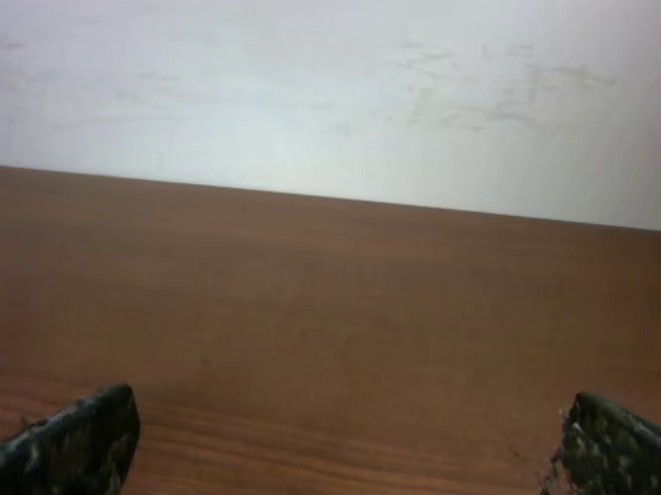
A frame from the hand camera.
Estimate the distance between the camera and pixel [320, 87]. 57.0 cm
What's the range from the camera to pixel [135, 425]? 9.7 cm
At what distance from the camera does pixel [271, 266] appear? 47.3 cm
How far into the scene is pixel [303, 205], counting from the camera? 61.0 cm
How far does the camera sit from pixel [484, 459]? 27.7 cm
Find the distance between pixel [503, 105] and the camera. 54.1 cm
